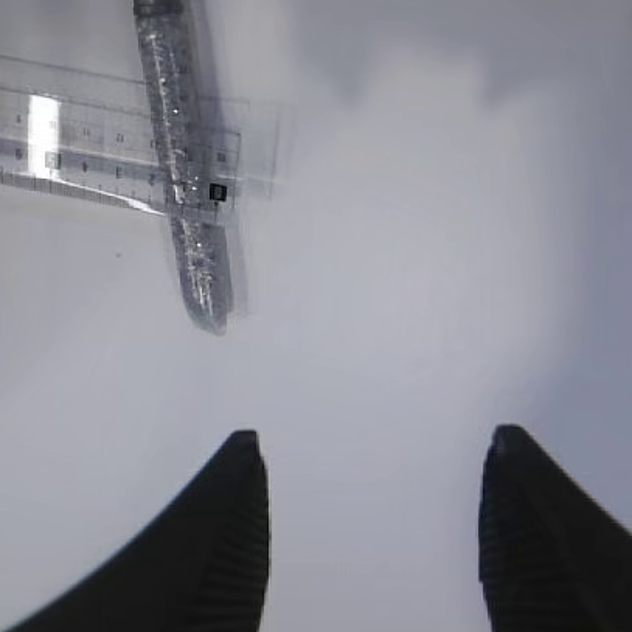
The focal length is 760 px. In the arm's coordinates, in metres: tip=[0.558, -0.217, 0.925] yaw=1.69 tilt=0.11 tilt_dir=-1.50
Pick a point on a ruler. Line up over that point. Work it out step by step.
Ruler: at (48, 129)
Where the gripper would land: (406, 205)
Gap right in the image ≈ -0.110 m
Gap up in the image ≈ 0.021 m
Image right, in the arm's axes = (cos(yaw), sin(yaw)) = (cos(1.69), sin(1.69)) = (-0.119, 0.993)
Image up, in the arm's axes = (-sin(yaw), cos(yaw)) = (-0.993, -0.119)
Move = gap right × image right + gap up × image up = -0.110 × (-0.119, 0.993) + 0.021 × (-0.993, -0.119) = (-0.008, -0.112) m
New position = tip + move = (0.558, -0.217) + (-0.008, -0.112) = (0.550, -0.329) m
Length of the move = √((-0.008)² + (-0.112)²) = 0.112 m
Lined up before the move (within 0.02 m)? 0.112 ≥ 0.02, so no
